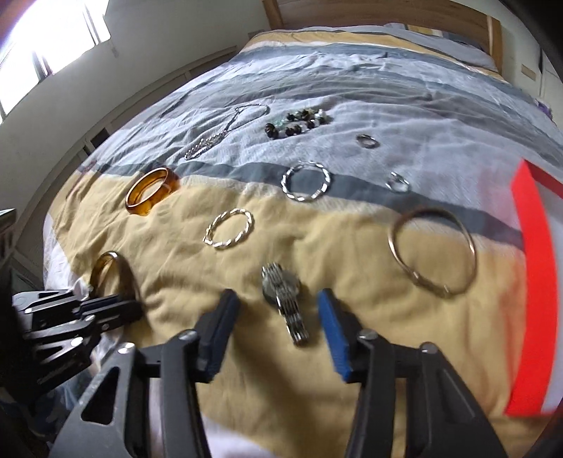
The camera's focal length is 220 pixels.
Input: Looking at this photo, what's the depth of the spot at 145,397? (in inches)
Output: Close to 2 inches.
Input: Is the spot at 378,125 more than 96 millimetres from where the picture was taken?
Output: yes
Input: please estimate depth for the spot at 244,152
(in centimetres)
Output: Around 22 centimetres.
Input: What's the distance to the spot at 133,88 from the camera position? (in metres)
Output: Looks like 0.92 metres.
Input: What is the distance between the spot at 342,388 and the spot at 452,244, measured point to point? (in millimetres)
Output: About 116 millimetres.
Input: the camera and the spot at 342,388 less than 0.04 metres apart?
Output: no
